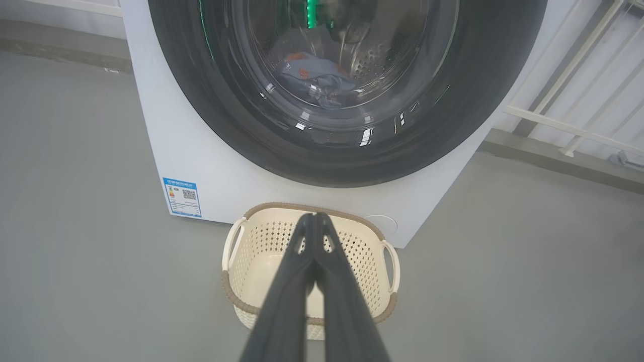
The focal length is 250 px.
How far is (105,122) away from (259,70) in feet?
2.37

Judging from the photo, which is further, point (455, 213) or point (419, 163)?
point (455, 213)

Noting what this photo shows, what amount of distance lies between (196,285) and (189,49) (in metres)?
0.43

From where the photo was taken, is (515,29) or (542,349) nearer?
(515,29)

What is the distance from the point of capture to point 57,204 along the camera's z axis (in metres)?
0.53

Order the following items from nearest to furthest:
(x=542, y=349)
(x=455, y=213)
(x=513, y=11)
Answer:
(x=513, y=11), (x=542, y=349), (x=455, y=213)

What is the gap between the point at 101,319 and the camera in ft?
1.32

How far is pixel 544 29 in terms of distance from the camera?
1.064 feet

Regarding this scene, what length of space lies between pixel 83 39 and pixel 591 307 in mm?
2210

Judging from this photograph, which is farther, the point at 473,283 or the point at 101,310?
the point at 473,283

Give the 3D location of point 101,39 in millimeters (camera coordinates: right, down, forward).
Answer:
(-1017, -710, 1058)

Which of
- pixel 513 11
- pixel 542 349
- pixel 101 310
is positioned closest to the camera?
pixel 513 11

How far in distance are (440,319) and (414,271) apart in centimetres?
12.7

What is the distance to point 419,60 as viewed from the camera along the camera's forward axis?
378mm

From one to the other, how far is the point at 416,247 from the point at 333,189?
36.4 centimetres

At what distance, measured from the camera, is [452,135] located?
38.7 cm

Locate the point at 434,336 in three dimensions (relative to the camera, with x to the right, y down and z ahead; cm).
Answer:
(24.9, 31.9, 53.2)

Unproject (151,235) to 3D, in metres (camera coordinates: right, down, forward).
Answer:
(-0.390, 0.096, 0.545)

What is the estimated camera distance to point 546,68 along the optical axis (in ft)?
3.88

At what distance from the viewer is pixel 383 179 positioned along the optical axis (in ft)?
1.48

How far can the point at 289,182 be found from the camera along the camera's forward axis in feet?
1.76

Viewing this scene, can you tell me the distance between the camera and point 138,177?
0.66 m

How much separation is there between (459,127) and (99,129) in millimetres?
1010
